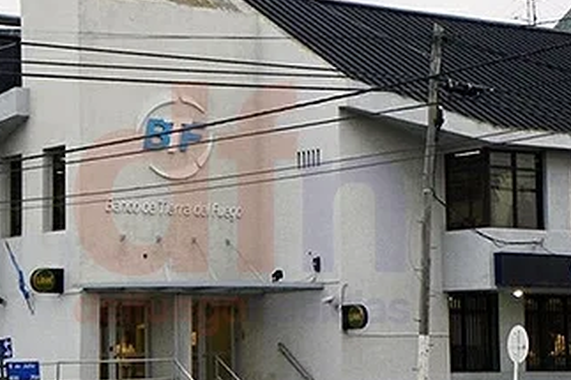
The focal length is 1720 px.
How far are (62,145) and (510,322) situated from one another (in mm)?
11004

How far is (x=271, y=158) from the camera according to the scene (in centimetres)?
3911

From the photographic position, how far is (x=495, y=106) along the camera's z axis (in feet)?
126

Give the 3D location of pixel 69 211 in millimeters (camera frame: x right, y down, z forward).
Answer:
(-4643, 456, 36892)

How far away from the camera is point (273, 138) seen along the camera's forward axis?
39.1 meters

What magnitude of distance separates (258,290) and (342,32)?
23.4 feet

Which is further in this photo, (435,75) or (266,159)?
(266,159)

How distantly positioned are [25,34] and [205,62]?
4098 mm

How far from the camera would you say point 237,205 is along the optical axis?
128ft

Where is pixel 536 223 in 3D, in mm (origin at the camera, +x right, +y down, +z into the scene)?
(5605, 751, 38523)

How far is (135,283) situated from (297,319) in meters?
3.72

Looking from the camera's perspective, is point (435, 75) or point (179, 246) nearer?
point (435, 75)

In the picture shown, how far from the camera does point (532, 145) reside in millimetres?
37818

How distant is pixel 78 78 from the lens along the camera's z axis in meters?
36.9

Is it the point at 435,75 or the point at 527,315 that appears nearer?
the point at 435,75

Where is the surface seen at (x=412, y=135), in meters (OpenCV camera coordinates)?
(2.80, -1.20, 37.88)

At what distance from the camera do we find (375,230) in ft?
123

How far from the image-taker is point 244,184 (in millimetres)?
39305

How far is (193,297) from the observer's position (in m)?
38.2

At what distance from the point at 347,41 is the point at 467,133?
4866 millimetres

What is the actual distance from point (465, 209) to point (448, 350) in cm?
317
